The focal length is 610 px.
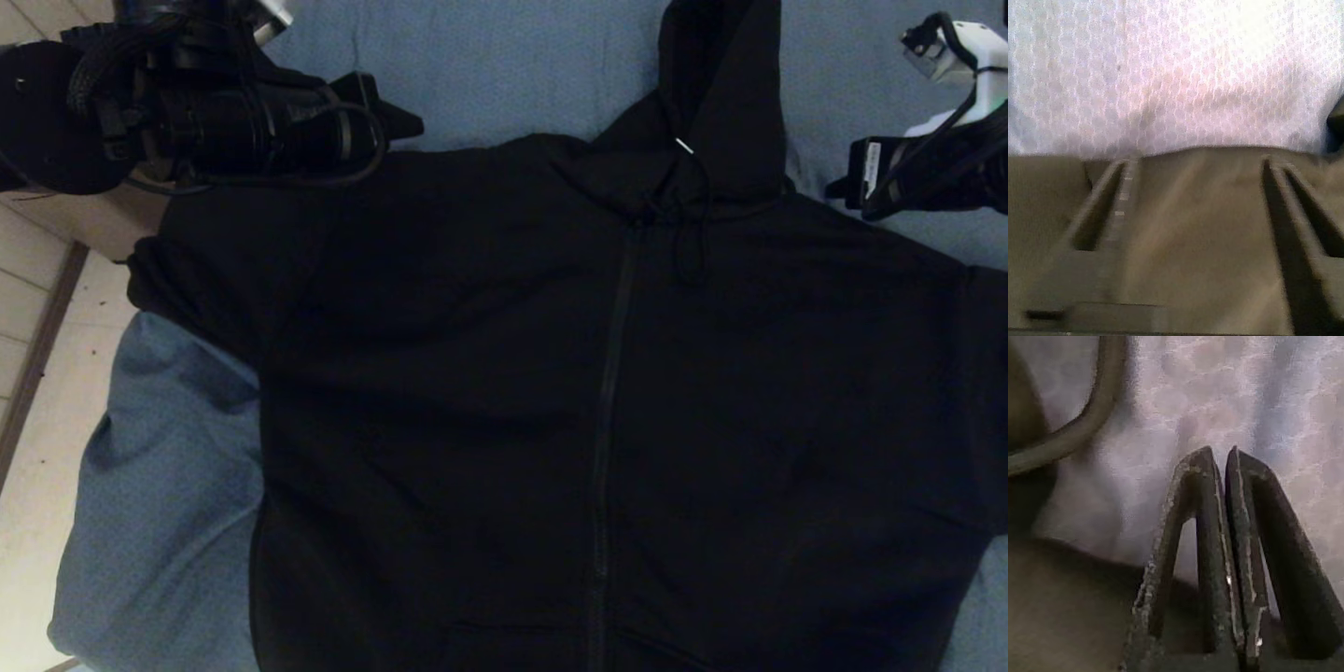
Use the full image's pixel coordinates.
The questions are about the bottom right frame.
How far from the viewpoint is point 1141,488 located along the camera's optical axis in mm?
141

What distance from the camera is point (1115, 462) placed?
140mm

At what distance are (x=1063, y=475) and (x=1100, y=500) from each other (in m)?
0.010

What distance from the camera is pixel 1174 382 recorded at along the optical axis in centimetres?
13.7

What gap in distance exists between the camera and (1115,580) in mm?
133

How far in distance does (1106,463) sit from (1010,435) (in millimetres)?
23

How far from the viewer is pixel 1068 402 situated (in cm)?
14.1

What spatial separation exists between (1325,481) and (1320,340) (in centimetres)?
3.2

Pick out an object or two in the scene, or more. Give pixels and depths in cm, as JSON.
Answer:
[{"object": "drawstring", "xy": [1104, 337], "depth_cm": 13.3}]

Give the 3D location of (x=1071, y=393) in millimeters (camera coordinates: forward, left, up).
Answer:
(141, 24, 26)

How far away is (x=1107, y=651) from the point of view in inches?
4.95

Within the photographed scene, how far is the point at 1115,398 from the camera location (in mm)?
134

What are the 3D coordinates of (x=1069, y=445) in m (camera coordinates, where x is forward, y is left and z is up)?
(0.129, 0.023, 0.013)

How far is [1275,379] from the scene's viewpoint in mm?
136
